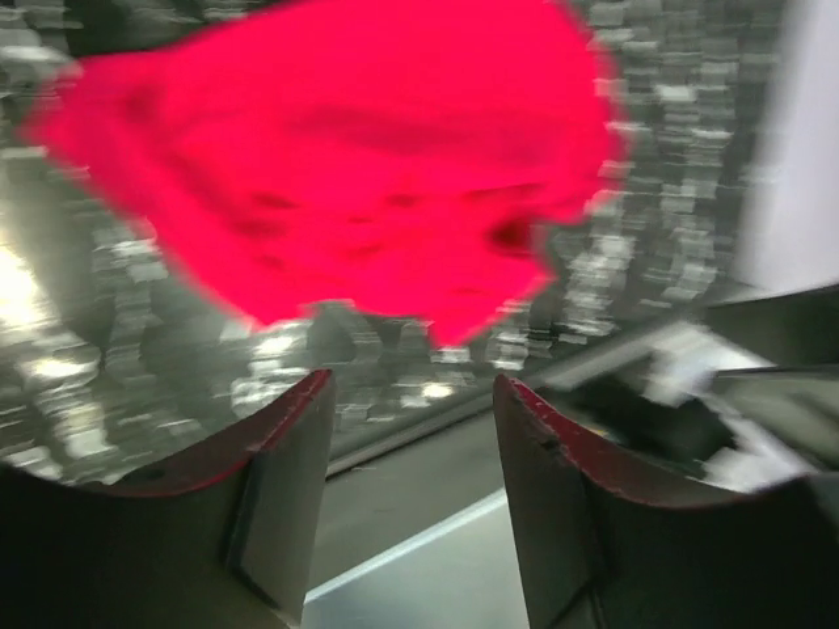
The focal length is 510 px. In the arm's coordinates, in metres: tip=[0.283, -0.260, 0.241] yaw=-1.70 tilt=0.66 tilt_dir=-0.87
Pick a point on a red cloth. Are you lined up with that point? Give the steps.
Red cloth: pixel (365, 151)
Going straight down, the gripper lands at: (264, 237)
Offset right in the picture ≈ 0.063 m
Offset up in the picture ≈ 0.050 m
Picture right, in the arm's axes = (cos(yaw), sin(yaw)) = (cos(-1.70), sin(-1.70)) = (-0.129, -0.992)
Picture up, in the arm's axes = (-sin(yaw), cos(yaw)) = (0.992, -0.129)
Move = offset right × picture right + offset up × picture up = 0.063 × (-0.129, -0.992) + 0.050 × (0.992, -0.129) = (0.041, -0.069) m
Target = tip + move = (0.283, -0.260) + (0.041, -0.069) = (0.324, -0.329) m
Length of the move = √(0.041² + (-0.069)²) = 0.080 m
Lined up (within 0.02 m)? 0.080 ≥ 0.02, so no
